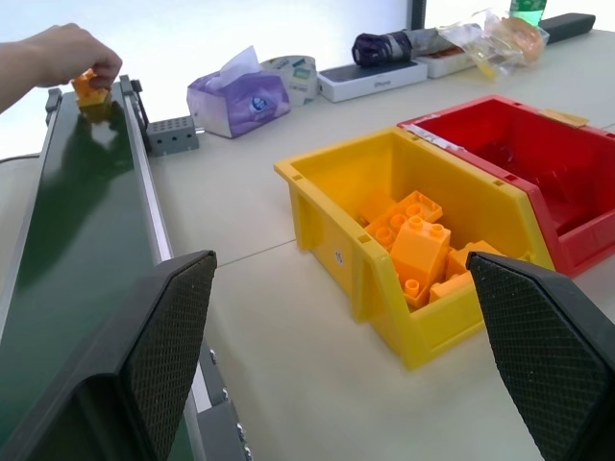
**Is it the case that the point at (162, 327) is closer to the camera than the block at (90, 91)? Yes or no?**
yes

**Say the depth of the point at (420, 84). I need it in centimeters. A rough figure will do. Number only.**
64

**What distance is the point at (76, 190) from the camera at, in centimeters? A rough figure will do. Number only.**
31

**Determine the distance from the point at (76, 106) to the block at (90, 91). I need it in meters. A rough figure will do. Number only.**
0.03

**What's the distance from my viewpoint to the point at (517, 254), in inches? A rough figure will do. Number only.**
10

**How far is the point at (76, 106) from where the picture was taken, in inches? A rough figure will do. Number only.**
20

